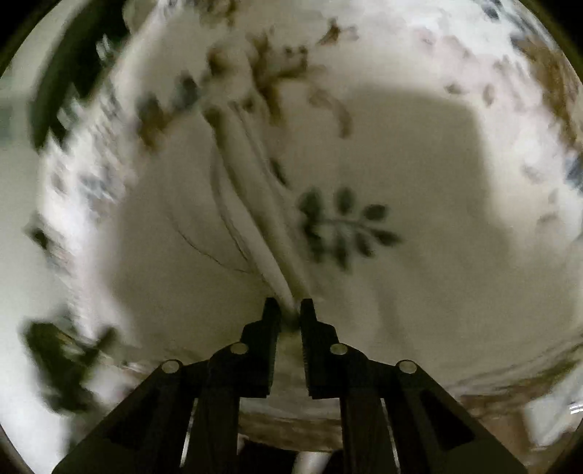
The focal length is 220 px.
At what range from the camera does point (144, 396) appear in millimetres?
44

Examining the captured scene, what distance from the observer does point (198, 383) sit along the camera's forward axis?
58mm

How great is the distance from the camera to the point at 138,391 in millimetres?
46

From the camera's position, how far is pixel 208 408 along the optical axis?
4.5 cm

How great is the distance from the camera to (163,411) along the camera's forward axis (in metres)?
0.042
